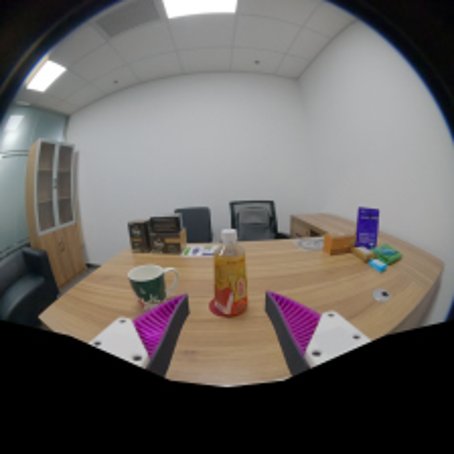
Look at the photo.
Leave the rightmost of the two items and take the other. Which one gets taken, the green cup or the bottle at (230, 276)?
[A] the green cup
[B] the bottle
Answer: [A]
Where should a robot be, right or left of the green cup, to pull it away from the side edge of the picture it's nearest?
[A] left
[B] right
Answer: [B]
